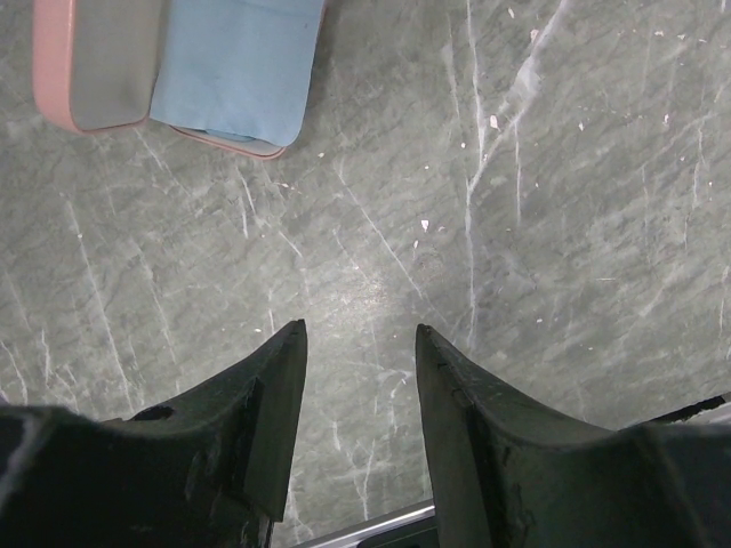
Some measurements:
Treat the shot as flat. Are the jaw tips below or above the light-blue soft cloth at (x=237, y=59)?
below
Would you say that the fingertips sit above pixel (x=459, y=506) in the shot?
yes
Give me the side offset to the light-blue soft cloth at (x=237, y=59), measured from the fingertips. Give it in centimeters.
7 centimeters to the left
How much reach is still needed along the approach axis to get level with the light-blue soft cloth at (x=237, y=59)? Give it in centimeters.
roughly 15 centimeters
